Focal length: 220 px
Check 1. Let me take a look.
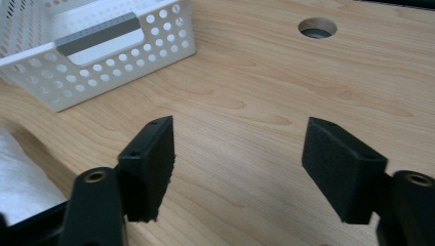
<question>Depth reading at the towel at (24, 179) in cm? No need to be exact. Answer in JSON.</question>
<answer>{"estimate_cm": 18}</answer>
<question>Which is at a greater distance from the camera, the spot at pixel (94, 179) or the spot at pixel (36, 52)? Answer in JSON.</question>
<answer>{"estimate": "spot at pixel (36, 52)"}</answer>
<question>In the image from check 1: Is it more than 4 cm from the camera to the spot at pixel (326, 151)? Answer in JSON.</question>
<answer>{"estimate": true}</answer>
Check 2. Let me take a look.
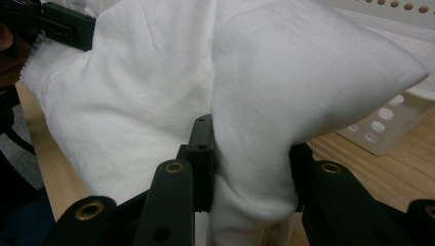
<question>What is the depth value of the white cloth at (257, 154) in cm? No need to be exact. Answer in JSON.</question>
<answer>{"estimate_cm": 8}</answer>
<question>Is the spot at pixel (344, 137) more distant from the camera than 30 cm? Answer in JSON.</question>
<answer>{"estimate": false}</answer>
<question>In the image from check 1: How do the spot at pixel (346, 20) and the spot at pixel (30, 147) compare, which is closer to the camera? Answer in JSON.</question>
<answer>{"estimate": "spot at pixel (30, 147)"}</answer>
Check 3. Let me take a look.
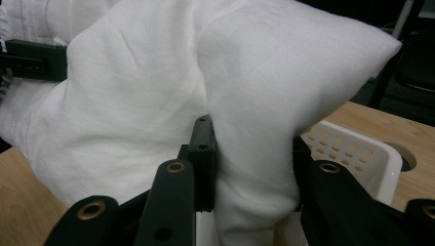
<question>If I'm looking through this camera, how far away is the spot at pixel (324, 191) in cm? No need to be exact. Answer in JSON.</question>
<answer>{"estimate_cm": 6}</answer>
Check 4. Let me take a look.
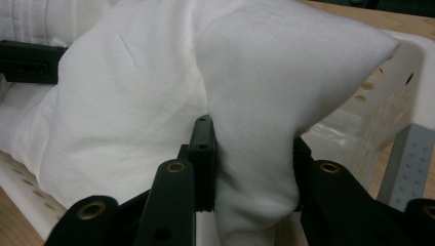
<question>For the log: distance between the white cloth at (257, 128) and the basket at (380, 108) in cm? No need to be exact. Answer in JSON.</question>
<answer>{"estimate_cm": 15}</answer>
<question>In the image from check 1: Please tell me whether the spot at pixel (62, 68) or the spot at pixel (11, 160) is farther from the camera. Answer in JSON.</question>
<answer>{"estimate": "spot at pixel (62, 68)"}</answer>
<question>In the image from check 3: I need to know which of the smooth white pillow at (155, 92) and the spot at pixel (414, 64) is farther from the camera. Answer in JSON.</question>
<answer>{"estimate": "spot at pixel (414, 64)"}</answer>
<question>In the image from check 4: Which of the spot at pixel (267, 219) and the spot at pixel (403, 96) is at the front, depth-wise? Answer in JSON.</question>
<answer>{"estimate": "spot at pixel (267, 219)"}</answer>
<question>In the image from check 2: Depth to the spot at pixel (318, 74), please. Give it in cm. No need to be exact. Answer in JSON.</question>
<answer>{"estimate_cm": 7}</answer>
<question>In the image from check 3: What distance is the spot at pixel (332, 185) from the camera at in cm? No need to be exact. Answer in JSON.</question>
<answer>{"estimate_cm": 6}</answer>
